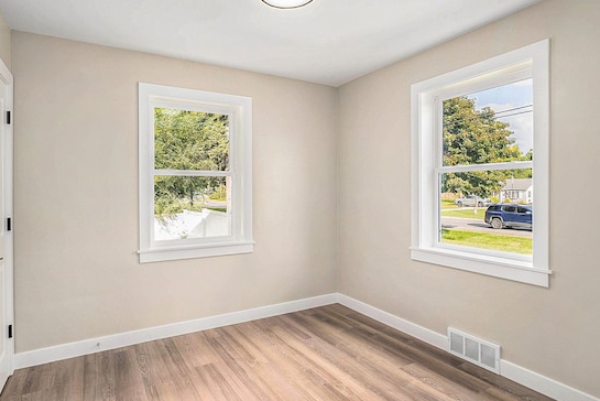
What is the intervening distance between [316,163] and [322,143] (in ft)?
0.82

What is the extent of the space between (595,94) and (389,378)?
227 cm

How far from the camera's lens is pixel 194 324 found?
11.3ft

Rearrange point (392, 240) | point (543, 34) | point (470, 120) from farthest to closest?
point (392, 240), point (470, 120), point (543, 34)

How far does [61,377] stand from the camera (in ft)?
8.45

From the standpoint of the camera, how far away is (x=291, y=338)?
3.35 m

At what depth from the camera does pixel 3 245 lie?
244 cm

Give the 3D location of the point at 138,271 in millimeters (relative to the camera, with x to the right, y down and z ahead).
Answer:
(-1448, 632, 3155)

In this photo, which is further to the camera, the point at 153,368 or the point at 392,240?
the point at 392,240

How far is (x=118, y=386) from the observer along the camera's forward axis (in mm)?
2492

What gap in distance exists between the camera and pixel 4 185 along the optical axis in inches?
96.6

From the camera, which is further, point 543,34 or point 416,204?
point 416,204

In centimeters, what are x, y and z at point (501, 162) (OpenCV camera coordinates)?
(154, -30, 285)

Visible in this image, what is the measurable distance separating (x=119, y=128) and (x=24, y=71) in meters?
0.78

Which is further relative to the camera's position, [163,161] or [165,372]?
[163,161]

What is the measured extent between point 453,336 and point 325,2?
2745 mm

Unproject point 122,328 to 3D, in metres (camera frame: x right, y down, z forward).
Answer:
(-1.55, 1.12, 3.09)

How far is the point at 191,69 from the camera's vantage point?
336cm

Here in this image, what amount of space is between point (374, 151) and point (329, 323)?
184 cm

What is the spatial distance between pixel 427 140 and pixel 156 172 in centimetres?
252

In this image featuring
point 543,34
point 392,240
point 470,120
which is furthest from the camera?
point 392,240

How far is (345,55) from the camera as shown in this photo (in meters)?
3.33

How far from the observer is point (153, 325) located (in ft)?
10.6
